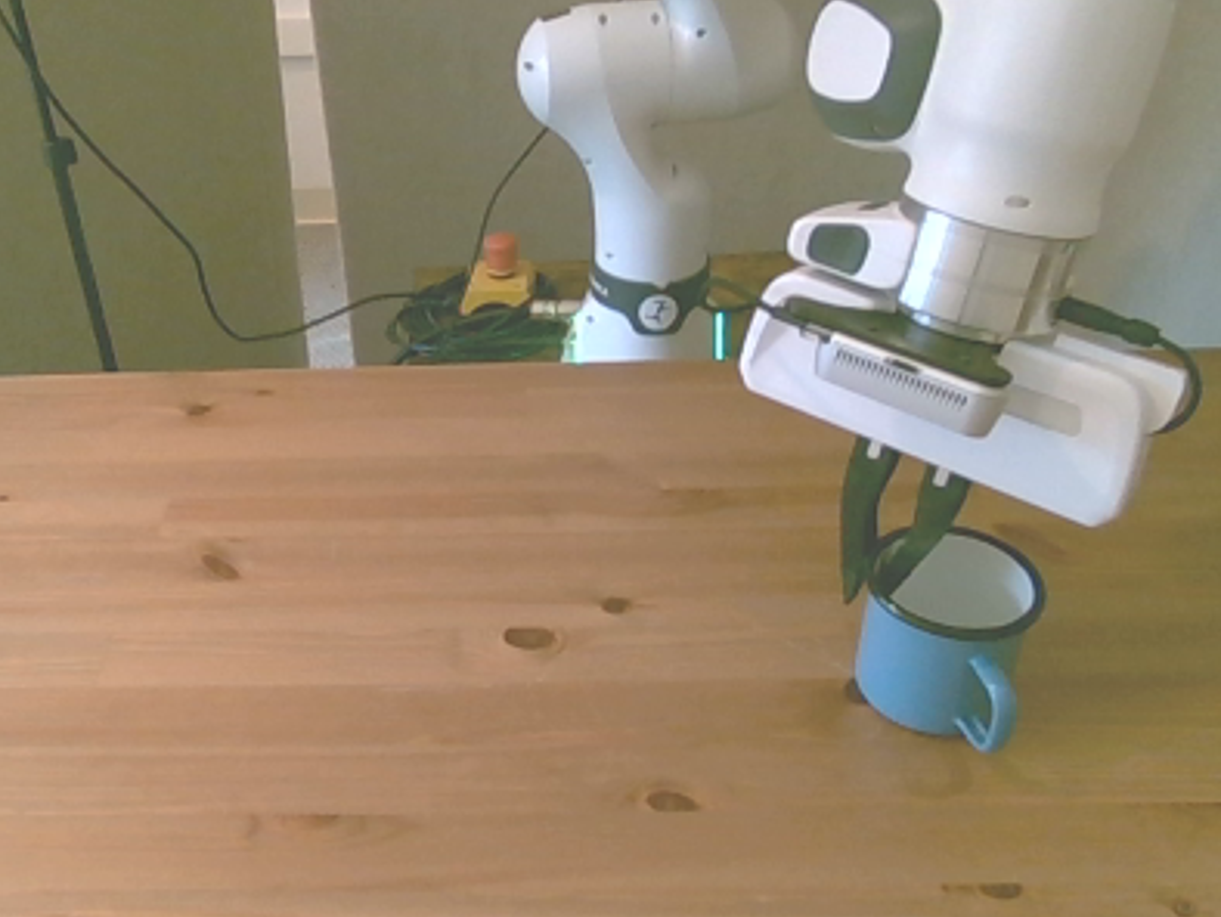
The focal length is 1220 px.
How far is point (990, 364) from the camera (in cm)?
57.0
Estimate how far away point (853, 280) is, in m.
0.583
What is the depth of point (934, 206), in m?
0.543
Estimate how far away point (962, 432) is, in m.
0.586
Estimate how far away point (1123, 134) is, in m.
0.513
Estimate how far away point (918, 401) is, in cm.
59.6
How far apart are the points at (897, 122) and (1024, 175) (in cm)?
6.7
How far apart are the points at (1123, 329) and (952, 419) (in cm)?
8.3
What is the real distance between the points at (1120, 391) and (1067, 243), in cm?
7.0
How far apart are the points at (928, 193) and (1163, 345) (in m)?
0.121
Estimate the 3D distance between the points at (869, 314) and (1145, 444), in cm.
13.4
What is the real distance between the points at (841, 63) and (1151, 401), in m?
0.210
